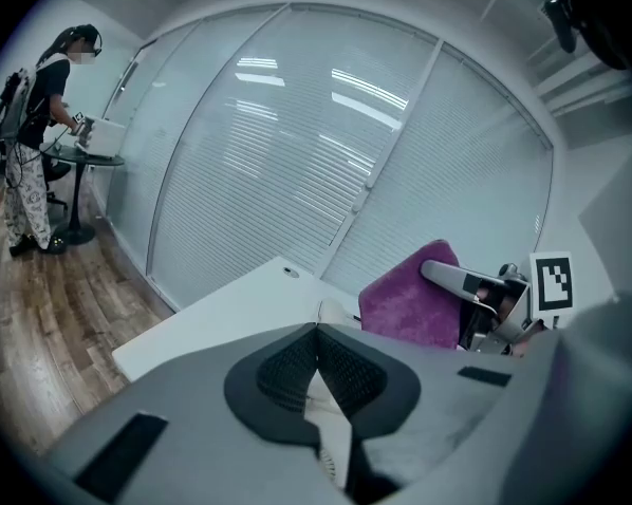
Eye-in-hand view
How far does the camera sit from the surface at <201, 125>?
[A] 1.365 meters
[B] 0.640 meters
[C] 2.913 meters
B
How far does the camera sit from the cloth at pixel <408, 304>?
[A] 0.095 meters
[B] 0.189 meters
B
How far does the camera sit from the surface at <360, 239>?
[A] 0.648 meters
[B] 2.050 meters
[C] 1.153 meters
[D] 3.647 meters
A
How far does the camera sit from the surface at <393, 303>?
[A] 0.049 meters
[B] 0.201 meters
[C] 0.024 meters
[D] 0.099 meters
B
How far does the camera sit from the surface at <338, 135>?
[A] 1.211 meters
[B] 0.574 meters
B
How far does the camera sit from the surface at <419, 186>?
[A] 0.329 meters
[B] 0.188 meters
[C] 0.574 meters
C
